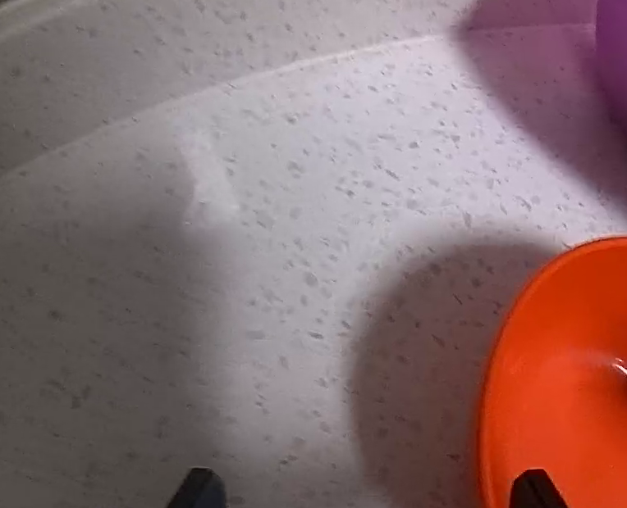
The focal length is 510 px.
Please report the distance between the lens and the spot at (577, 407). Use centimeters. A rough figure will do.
15
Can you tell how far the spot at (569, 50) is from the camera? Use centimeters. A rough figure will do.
25
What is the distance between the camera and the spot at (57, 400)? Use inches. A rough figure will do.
6
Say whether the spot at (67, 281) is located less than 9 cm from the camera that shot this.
No
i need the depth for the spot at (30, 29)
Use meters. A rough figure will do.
0.14
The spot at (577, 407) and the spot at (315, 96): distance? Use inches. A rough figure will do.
6
